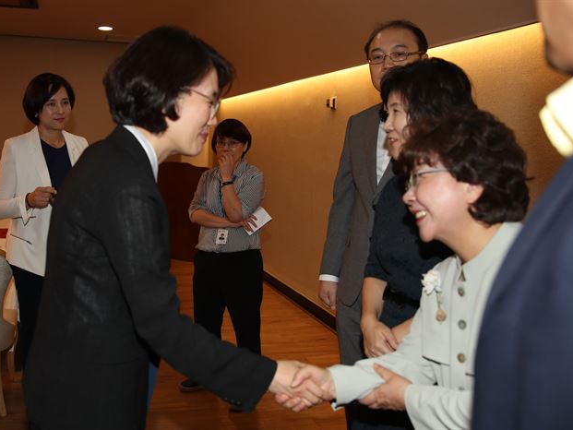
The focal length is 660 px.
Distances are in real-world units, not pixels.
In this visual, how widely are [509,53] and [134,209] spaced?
8.90 feet

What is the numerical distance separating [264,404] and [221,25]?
4102mm

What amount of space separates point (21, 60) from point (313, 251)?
616cm

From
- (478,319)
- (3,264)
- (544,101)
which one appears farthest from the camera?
(3,264)

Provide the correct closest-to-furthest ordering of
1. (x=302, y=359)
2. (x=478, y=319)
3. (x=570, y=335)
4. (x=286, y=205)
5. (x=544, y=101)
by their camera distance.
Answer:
1. (x=570, y=335)
2. (x=478, y=319)
3. (x=544, y=101)
4. (x=302, y=359)
5. (x=286, y=205)

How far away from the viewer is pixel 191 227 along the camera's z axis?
10015 mm

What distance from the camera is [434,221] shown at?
68.7 inches

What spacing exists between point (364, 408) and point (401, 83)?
46.3 inches

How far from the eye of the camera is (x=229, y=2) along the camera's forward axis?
6082mm

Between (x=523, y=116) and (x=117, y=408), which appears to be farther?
(x=523, y=116)

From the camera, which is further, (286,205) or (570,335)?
(286,205)

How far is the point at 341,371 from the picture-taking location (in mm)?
2004

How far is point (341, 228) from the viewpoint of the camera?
3.02 m

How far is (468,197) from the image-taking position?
1.72 metres

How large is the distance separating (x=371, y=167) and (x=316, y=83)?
427 cm

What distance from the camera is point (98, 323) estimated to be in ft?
5.48

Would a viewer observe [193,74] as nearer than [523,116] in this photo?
Yes

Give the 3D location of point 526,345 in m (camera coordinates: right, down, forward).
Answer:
(0.26, 0.14, 0.73)

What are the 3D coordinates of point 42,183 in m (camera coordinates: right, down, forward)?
(-1.38, -0.18, 3.74)

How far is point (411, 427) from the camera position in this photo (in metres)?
2.34

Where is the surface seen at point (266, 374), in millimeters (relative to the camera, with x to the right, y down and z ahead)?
(-57, 444, 1848)

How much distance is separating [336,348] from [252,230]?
1.81 m

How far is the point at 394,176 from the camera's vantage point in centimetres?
244
